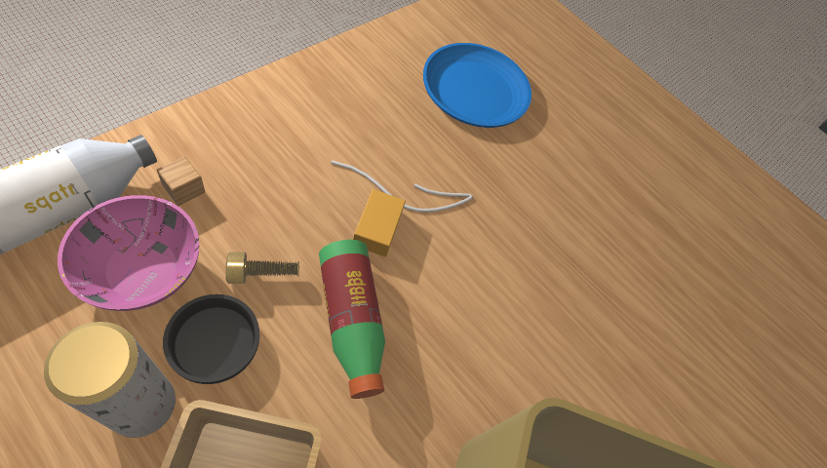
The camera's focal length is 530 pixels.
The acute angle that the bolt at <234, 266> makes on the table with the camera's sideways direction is 4 deg.
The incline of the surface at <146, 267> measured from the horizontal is 0 deg.
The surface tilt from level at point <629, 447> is 90 deg.
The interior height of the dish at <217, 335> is 1.6 centimetres.
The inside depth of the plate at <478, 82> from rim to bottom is 1.4 centimetres.
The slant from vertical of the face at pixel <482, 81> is 90 deg.
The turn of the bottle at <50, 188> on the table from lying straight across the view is 40 deg.
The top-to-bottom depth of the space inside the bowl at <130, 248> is 3.8 centimetres.
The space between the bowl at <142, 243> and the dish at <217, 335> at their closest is 1.3 centimetres.
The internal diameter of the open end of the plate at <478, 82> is 13.9 centimetres.
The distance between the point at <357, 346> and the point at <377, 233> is 12.8 centimetres.
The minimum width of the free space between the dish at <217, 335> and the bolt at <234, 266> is 1.4 centimetres.
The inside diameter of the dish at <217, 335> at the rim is 7.3 centimetres.
